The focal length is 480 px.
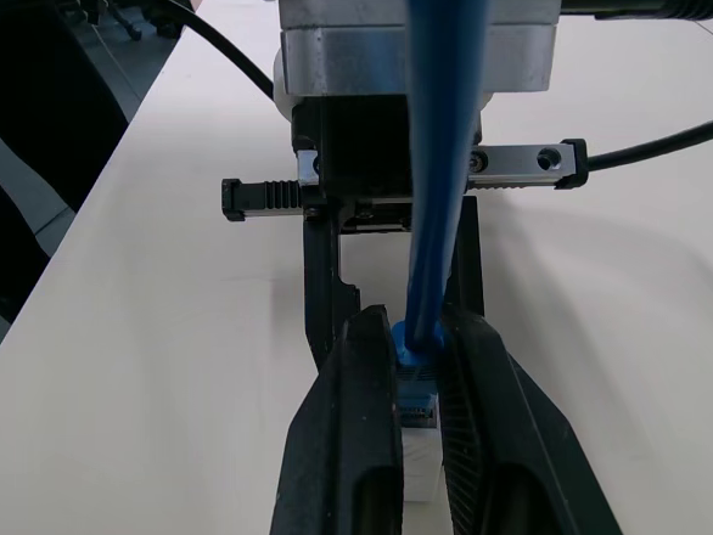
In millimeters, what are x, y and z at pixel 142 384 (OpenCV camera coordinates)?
(-73, 41, 164)

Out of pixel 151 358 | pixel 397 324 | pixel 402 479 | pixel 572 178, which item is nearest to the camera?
pixel 402 479

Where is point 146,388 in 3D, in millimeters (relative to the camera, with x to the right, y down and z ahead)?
(-72, 42, 163)

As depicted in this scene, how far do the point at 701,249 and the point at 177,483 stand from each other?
219 millimetres

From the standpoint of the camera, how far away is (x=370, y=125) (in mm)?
110

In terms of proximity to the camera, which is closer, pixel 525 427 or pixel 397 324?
pixel 525 427

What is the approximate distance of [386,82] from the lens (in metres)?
0.087

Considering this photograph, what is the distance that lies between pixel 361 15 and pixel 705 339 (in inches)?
6.56

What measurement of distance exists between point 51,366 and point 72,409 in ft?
0.072

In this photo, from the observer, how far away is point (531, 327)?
0.575 ft

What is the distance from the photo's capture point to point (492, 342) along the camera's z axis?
0.076 m

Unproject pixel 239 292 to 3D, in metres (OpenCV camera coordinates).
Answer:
(-0.046, 0.010, 0.191)

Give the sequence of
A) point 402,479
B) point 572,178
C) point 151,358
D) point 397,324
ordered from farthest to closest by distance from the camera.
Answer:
1. point 151,358
2. point 572,178
3. point 397,324
4. point 402,479

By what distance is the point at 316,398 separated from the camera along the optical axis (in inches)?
2.75

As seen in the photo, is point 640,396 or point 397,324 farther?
point 640,396

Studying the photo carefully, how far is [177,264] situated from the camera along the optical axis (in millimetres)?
204

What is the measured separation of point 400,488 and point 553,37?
81 mm

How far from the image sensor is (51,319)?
0.610 ft

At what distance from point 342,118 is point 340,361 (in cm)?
6.0

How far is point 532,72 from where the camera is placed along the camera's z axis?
0.089 meters

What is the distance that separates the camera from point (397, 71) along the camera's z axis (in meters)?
0.086

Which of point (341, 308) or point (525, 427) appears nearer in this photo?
point (525, 427)

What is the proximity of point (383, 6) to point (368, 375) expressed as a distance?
6.1 cm
